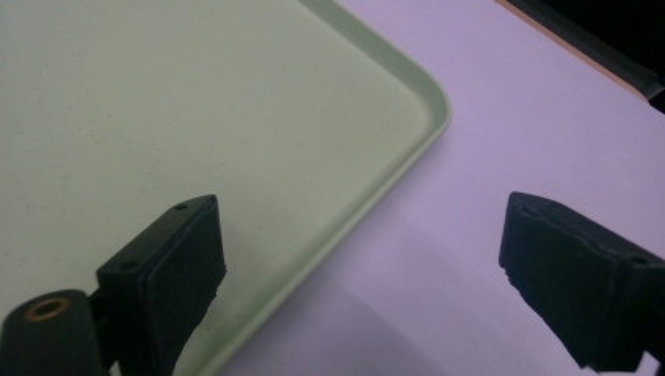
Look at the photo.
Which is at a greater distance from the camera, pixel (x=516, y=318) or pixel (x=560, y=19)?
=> pixel (x=560, y=19)
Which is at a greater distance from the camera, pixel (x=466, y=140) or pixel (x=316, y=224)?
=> pixel (x=466, y=140)
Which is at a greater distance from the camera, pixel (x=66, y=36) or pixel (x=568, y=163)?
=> pixel (x=568, y=163)
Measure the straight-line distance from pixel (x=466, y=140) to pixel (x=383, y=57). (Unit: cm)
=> 6.9
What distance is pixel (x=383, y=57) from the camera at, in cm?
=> 20.3
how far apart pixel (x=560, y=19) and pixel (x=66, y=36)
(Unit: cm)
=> 171.7
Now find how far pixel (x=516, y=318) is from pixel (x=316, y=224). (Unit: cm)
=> 9.3
